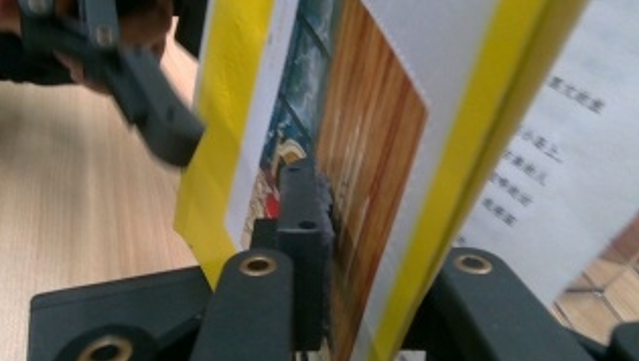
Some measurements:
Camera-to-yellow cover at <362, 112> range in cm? About 7.9 cm.
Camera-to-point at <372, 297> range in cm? About 7.6 cm.
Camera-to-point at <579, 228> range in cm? About 10.5 cm.
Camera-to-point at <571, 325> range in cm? About 29.2 cm.
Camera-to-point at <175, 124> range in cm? About 13.9 cm.
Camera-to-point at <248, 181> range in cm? About 15.0 cm.
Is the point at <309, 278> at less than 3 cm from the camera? No
